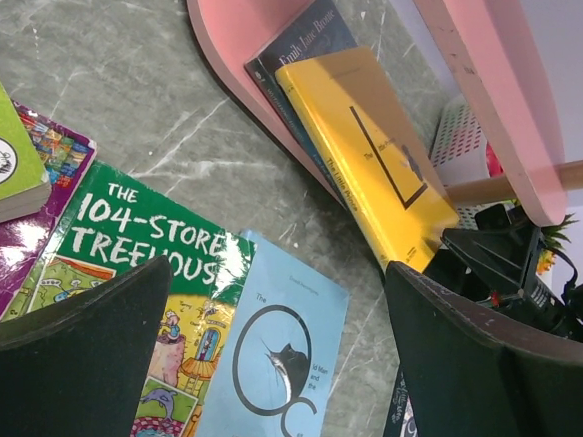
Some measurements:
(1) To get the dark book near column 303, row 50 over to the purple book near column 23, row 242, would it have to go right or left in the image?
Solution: left
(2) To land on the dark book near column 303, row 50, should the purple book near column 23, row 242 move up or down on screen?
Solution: up
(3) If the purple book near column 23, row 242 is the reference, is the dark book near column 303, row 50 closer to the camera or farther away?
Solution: farther
